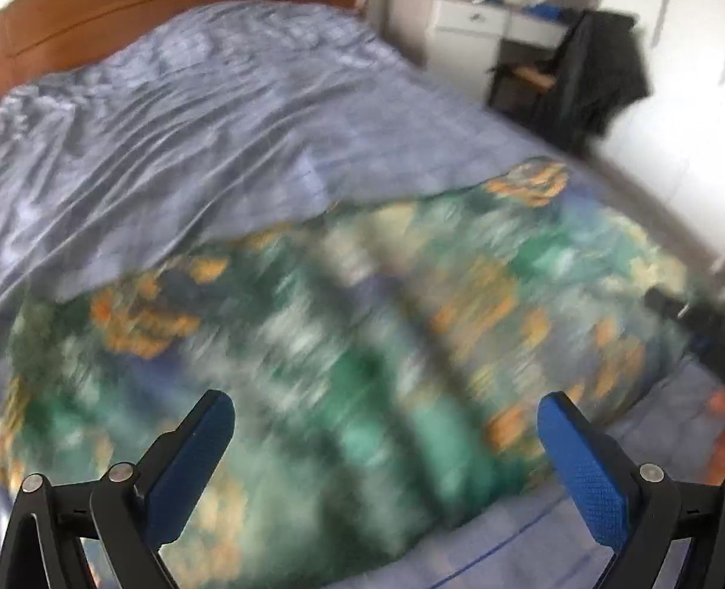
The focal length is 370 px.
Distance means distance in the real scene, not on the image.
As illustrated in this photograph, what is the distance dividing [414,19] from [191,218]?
1.59 metres

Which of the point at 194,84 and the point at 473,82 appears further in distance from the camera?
the point at 473,82

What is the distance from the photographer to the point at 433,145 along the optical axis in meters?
0.57

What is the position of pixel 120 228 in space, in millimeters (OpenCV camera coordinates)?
(-303, -82, 386)

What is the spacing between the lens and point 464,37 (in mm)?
1362

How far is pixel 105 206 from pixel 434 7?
1.52m

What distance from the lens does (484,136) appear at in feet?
1.99

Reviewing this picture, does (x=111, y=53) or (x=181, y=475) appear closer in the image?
(x=181, y=475)

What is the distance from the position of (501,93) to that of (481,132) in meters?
1.89

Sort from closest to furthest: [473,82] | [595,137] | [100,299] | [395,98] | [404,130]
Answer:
[100,299]
[404,130]
[395,98]
[473,82]
[595,137]

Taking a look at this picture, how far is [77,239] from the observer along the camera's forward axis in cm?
35.5

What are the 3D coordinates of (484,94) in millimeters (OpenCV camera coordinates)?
(618, -1041, 1642)

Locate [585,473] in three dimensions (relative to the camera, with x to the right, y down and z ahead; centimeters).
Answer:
(5.6, 4.6, 7.3)

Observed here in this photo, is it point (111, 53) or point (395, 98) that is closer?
point (395, 98)

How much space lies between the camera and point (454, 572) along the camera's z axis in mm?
186

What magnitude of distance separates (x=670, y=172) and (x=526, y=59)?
42.88 inches

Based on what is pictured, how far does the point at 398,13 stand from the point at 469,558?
2.02m

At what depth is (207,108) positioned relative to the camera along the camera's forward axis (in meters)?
0.69

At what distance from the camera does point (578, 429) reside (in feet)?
0.28

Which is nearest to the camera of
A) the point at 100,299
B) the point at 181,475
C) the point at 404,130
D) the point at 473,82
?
the point at 181,475

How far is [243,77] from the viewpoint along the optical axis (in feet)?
2.79

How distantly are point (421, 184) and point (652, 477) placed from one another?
460 mm

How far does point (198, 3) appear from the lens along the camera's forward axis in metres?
1.06
